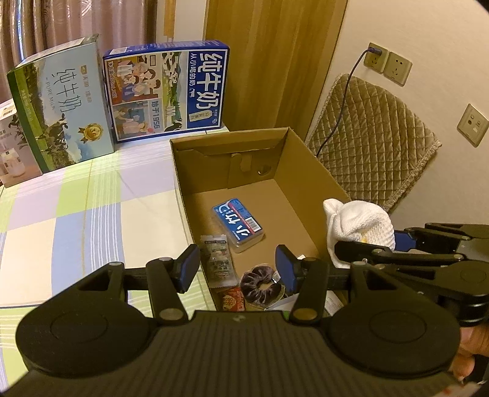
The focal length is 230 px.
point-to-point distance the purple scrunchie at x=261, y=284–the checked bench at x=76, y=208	37.0 cm
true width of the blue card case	5.1 cm
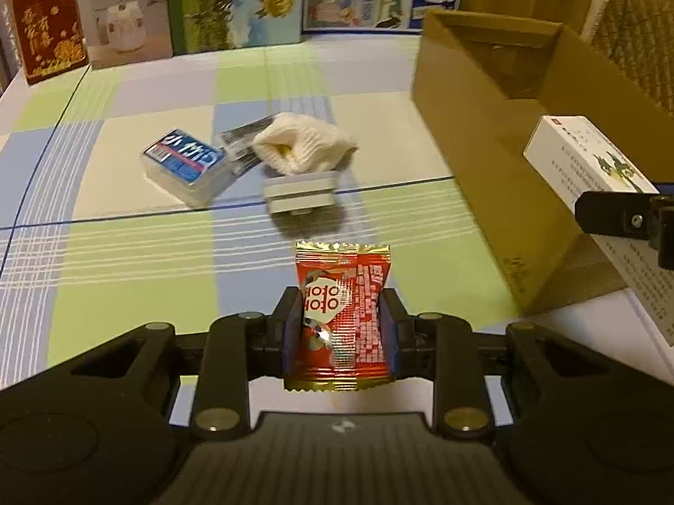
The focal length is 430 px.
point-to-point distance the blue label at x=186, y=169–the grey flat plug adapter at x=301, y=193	11.7 cm
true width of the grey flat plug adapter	3.1 cm
